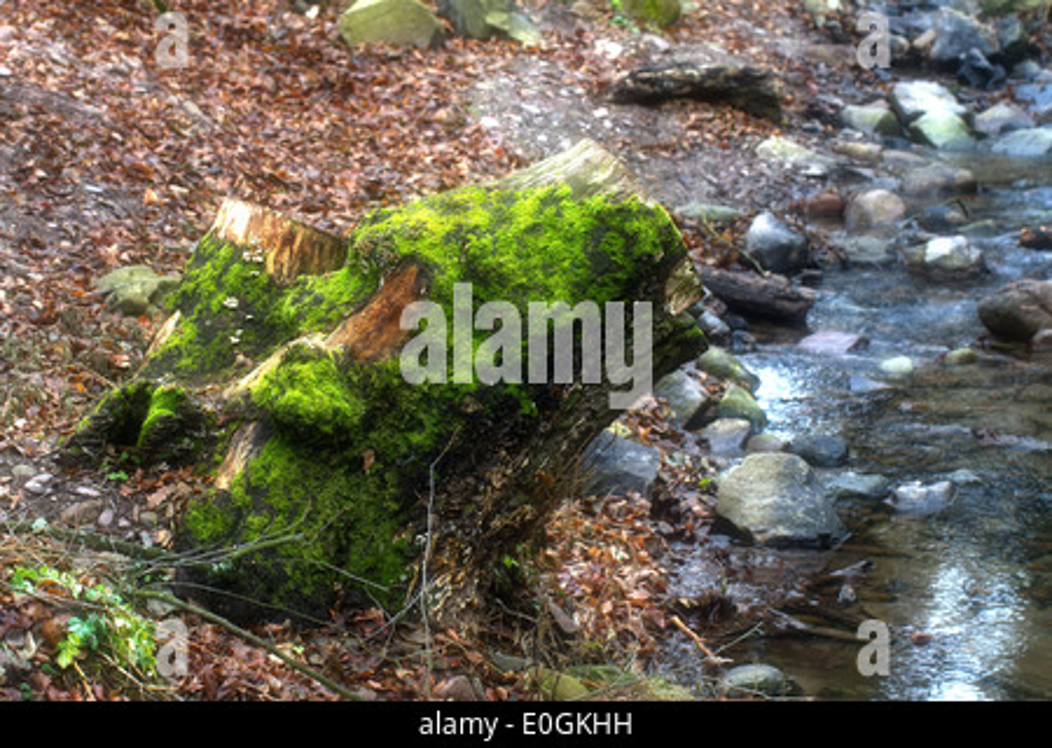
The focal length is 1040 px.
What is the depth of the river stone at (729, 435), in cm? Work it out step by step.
Opposite edges: (700, 434), (751, 434)
Physical size: about 37.6 cm
Size in pixels = 751 - 700 = 51 px
Distance from the camera = focal length * physical size / size in pixels = 1040 * 37.6 / 51 = 766.7 cm
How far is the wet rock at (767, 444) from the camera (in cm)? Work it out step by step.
Opposite edges: (746, 444), (785, 442)
Physical size: about 28.7 cm
Size in pixels = sqrt((785 - 746)^2 + (444 - 442)^2) = 39 px
Distance from the camera = focal length * physical size / size in pixels = 1040 * 28.7 / 39 = 765.3 cm
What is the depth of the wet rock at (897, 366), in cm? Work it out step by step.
Opposite edges: (880, 369), (913, 363)
Physical size: about 30.3 cm
Size in pixels = sqrt((913 - 880)^2 + (369 - 363)^2) = 34 px
Distance from the camera = focal length * physical size / size in pixels = 1040 * 30.3 / 34 = 926.8 cm
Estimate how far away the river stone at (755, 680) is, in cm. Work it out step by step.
Opposite edges: (717, 684), (792, 686)
Physical size: about 35.5 cm
Size in pixels = sqrt((792 - 717)^2 + (686 - 684)^2) = 75 px
Distance from the camera = focal length * physical size / size in pixels = 1040 * 35.5 / 75 = 492.3 cm
